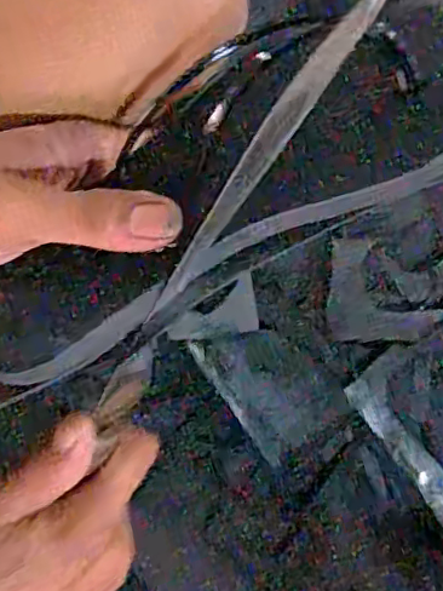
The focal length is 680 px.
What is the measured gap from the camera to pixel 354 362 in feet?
2.038

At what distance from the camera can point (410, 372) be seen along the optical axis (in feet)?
2.030

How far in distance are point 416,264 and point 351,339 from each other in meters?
0.094

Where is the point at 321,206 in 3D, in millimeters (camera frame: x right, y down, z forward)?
(92, -82, 624)

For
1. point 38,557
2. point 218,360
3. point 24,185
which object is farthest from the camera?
point 218,360

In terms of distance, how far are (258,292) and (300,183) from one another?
0.349 feet

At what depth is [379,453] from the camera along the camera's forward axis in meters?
0.599

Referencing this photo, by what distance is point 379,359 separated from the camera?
62.1 centimetres

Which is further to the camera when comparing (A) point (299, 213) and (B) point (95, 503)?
(A) point (299, 213)

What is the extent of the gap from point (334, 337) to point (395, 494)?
0.487 ft

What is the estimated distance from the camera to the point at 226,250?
2.025 feet

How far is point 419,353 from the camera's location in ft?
2.036

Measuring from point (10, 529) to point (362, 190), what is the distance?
0.434m

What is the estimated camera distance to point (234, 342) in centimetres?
61.3

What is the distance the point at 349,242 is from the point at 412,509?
24.3 cm

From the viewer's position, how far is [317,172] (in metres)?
0.621

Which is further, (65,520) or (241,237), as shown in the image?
(241,237)

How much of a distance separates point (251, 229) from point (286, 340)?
10.6 cm

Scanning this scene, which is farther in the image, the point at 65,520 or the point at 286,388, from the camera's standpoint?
the point at 286,388

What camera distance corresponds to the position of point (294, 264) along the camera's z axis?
0.624m

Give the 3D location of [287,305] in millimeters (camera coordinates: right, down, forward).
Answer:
(61, 10, 622)

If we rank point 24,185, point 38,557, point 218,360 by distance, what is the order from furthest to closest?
point 218,360
point 38,557
point 24,185

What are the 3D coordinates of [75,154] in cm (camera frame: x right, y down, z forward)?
(-5.9, -5.7, 28.4)
